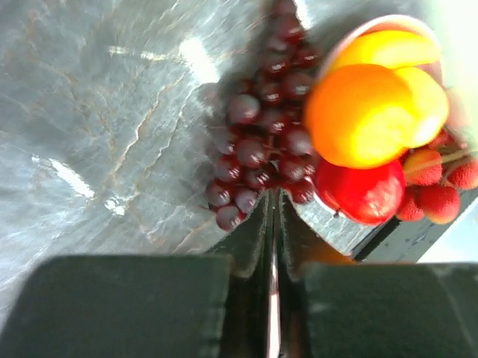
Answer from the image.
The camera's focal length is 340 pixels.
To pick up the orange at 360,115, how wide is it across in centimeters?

7.8 centimetres

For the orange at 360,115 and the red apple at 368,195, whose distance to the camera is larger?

the red apple

